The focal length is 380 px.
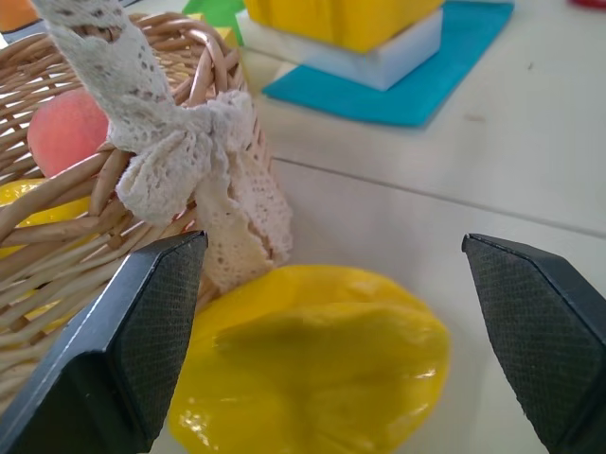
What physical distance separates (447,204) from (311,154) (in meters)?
0.100

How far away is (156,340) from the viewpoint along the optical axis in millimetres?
69

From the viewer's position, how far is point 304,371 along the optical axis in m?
0.124

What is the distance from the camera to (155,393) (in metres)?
0.067

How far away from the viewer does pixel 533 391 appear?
0.235 ft

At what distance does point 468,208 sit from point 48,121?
24.4 centimetres

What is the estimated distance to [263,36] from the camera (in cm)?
34.1

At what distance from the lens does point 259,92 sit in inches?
13.05

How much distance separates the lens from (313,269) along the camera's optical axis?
147 mm

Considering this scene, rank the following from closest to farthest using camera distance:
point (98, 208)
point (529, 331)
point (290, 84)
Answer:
point (529, 331) → point (98, 208) → point (290, 84)

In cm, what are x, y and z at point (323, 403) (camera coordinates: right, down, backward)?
(0.9, 6.0, -12.5)

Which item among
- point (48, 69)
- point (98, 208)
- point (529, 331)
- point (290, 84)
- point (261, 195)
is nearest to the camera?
point (529, 331)

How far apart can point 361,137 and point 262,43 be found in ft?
0.519

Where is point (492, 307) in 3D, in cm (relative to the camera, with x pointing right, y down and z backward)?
(4.7, 2.0, -8.9)

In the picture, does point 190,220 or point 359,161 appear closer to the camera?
point 190,220

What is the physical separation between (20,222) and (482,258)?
0.123m

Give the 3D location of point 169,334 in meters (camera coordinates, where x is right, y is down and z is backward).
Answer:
(-0.026, 0.022, -0.074)

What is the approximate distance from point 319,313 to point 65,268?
0.261ft

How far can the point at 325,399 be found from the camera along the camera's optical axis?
0.125 m

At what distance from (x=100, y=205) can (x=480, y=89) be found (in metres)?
0.275

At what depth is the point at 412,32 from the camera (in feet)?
0.919

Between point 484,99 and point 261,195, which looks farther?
point 484,99
